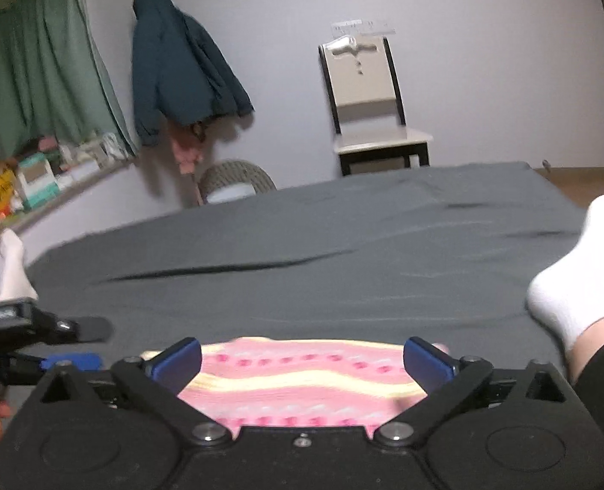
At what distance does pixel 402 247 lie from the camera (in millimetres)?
401

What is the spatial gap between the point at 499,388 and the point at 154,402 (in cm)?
9.6

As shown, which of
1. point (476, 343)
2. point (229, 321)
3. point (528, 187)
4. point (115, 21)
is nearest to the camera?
point (476, 343)

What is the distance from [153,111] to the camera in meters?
1.207

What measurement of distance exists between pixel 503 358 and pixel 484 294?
0.086 m

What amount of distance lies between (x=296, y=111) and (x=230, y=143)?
423 millimetres

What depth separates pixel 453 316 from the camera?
10.92 inches

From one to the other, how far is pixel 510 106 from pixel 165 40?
191.0 cm

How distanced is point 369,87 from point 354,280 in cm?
143.7

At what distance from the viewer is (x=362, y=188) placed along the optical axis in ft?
1.973

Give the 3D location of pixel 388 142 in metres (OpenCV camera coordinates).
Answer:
(0.353, -0.426, 1.248)

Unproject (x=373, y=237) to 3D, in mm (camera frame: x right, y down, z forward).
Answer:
(98, -11, 436)

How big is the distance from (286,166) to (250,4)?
985 millimetres

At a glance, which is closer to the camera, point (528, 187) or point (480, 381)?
point (480, 381)

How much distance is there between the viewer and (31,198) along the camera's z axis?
883 millimetres

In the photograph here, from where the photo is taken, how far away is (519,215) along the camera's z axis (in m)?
0.396

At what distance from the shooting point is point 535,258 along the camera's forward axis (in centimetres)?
31.0

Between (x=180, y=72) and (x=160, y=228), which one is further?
(x=180, y=72)

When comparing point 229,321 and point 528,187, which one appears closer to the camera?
point 229,321

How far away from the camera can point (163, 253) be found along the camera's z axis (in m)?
0.556

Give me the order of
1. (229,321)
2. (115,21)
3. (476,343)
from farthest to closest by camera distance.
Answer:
(115,21) → (229,321) → (476,343)

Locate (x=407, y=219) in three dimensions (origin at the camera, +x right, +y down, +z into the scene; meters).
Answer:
(0.156, -0.039, 0.457)

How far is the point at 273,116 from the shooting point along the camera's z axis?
167.1cm
